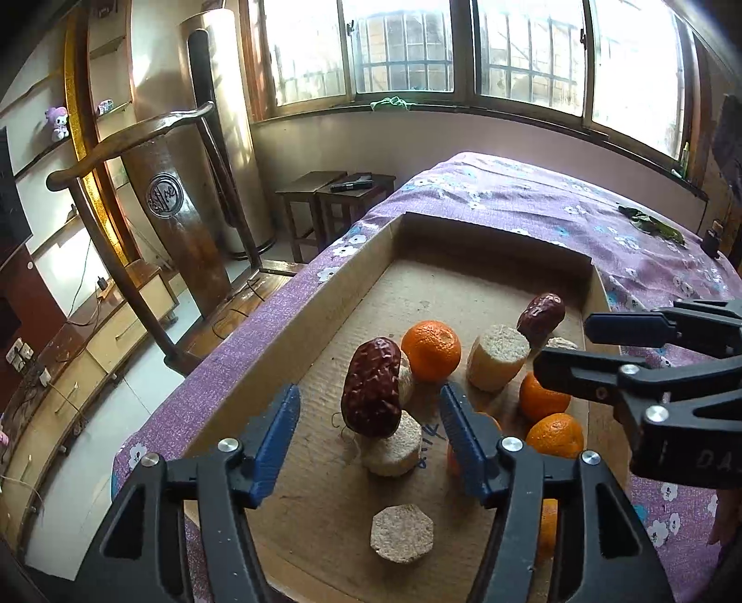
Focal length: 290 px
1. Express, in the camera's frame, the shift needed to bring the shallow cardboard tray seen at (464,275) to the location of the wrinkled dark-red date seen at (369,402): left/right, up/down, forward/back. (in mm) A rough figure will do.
left: 88, down: 71, back: 143
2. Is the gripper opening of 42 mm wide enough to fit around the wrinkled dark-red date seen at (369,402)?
Yes
